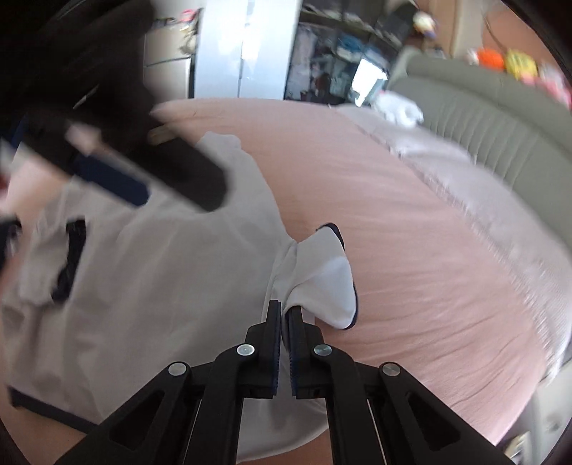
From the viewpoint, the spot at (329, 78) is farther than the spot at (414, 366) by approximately 131.8 cm.
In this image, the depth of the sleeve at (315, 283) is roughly 12.7 cm.
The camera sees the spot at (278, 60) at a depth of 126.6 cm.
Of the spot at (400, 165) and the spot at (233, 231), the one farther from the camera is the spot at (400, 165).
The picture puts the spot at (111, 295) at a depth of 12.6 cm.
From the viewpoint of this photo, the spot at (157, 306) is 13.0 cm away.
